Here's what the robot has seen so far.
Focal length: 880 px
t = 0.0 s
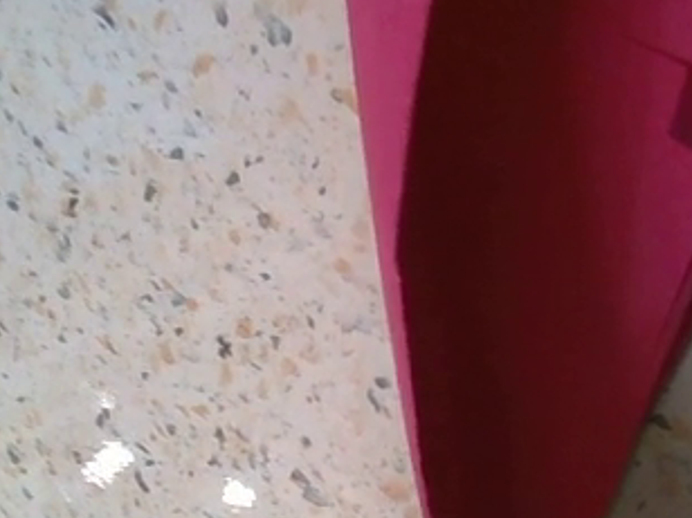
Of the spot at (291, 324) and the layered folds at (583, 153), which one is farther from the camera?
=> spot at (291, 324)
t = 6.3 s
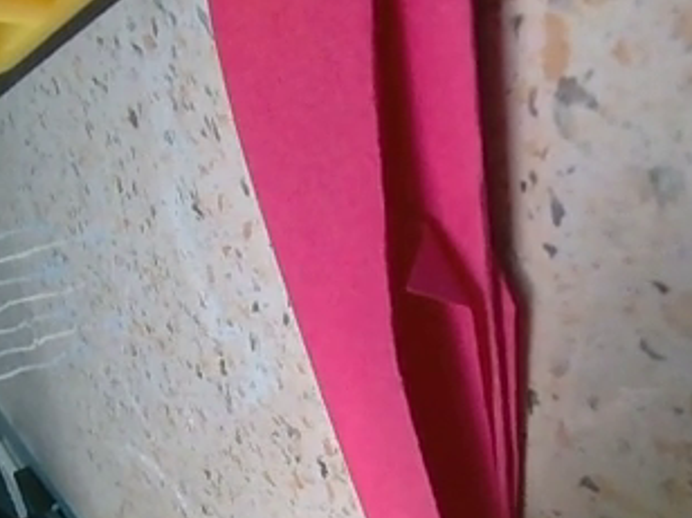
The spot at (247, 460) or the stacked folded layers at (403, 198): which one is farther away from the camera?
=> spot at (247, 460)
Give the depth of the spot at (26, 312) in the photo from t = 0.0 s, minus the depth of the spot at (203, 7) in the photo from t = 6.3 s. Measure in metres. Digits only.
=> 0.034
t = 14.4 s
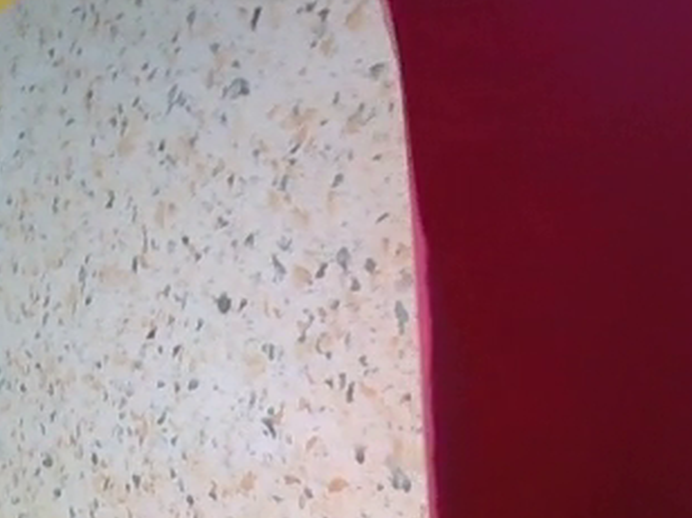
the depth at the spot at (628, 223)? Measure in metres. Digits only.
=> 0.094
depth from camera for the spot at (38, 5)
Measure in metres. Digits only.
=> 0.221
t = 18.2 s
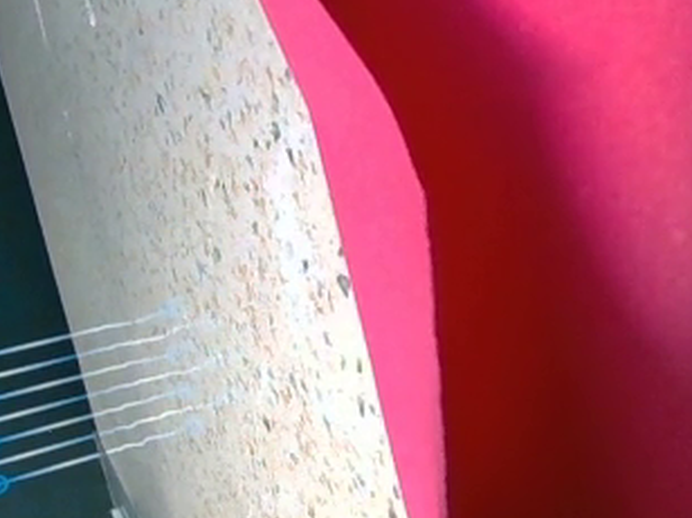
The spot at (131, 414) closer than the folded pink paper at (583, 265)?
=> no
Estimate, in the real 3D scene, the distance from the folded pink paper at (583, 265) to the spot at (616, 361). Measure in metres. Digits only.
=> 0.008
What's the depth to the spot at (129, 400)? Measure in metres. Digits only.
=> 0.437
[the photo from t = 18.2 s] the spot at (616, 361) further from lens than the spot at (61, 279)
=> no
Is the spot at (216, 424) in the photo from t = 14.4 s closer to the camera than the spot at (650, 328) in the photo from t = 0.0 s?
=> no
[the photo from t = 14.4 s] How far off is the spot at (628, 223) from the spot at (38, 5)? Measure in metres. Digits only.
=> 0.171
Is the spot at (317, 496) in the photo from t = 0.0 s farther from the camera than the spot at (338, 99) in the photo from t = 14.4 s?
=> no
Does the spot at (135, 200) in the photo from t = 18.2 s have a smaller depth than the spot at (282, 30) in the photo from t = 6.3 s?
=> no
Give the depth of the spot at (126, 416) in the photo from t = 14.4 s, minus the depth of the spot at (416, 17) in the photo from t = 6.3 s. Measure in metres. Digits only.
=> 0.101
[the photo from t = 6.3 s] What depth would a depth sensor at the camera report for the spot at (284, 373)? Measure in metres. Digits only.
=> 0.129
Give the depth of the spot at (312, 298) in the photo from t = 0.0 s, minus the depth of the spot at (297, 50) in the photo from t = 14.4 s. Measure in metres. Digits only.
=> -0.041
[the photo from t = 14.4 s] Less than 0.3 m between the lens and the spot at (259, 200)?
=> yes
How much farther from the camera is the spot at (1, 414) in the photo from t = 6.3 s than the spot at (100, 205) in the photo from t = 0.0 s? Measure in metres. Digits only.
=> 0.471
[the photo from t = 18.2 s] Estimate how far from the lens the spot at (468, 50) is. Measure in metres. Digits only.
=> 0.074
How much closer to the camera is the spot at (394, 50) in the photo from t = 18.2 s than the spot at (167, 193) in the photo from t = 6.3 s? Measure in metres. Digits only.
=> 0.068
